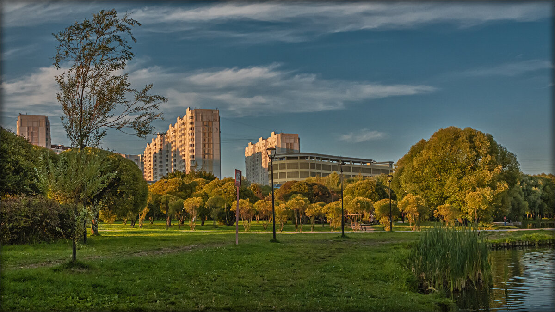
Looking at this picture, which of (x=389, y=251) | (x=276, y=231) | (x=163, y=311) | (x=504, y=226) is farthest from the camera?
(x=504, y=226)

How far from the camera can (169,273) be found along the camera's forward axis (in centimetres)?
1257

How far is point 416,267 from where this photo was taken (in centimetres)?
1583

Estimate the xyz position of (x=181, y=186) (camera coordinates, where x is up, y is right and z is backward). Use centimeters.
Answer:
(-507, -1572, -7062)

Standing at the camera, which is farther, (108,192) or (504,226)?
(504,226)

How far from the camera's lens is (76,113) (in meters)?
14.3

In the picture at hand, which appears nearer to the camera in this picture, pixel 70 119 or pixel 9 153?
pixel 70 119

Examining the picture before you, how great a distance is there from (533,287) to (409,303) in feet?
23.8

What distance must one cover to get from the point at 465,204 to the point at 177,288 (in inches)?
1635

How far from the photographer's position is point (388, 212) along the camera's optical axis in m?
42.9

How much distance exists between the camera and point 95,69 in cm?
1515

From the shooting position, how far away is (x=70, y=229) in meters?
22.3

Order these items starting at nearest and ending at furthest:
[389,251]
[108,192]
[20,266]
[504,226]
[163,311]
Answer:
[163,311] → [20,266] → [389,251] → [108,192] → [504,226]

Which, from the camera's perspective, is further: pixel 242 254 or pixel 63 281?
pixel 242 254

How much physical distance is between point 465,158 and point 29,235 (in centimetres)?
4245

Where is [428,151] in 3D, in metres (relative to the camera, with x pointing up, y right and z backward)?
(0.48, 17.59, -50.09)

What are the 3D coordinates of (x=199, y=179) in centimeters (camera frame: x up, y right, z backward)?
(-412, -1370, -7538)

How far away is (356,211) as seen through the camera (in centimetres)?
4212

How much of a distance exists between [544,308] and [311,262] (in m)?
7.76

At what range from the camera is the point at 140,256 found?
51.9 ft

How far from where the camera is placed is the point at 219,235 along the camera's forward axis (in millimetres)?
29172

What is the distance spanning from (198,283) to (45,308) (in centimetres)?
384

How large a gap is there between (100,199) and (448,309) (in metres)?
22.7
